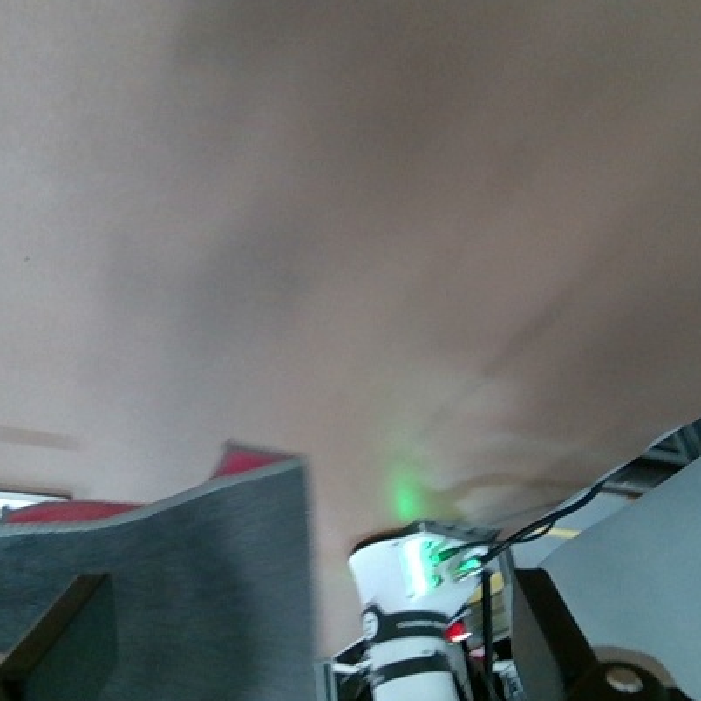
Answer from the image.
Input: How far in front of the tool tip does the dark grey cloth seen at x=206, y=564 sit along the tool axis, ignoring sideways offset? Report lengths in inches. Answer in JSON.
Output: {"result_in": 1.7}
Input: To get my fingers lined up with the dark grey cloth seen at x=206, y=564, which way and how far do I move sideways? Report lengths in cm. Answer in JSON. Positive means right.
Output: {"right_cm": -3.6}
